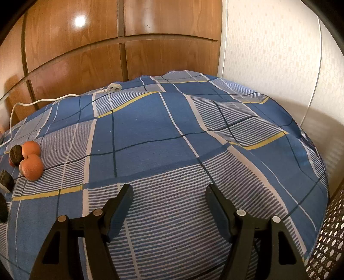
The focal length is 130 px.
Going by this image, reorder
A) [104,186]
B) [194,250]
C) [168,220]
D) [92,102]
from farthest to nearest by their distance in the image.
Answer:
1. [92,102]
2. [104,186]
3. [168,220]
4. [194,250]

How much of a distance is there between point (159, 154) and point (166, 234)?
0.300 feet

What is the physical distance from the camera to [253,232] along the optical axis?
51mm

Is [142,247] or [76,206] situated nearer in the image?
[142,247]

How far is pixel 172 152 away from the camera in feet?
0.527

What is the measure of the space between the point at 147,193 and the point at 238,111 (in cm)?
18.2

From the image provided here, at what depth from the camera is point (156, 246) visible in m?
0.083

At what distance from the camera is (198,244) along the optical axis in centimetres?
8.4

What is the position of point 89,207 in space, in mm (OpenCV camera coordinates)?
(-77, 56, 103)

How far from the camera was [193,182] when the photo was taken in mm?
130

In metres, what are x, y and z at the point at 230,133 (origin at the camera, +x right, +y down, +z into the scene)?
(0.096, -0.025, 0.189)

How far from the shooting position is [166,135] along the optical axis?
0.185 metres

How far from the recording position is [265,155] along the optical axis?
15.4 cm

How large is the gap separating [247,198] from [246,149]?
8.7 cm

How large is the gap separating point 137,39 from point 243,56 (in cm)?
38.0

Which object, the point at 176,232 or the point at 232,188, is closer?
the point at 176,232

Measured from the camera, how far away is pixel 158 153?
159 millimetres
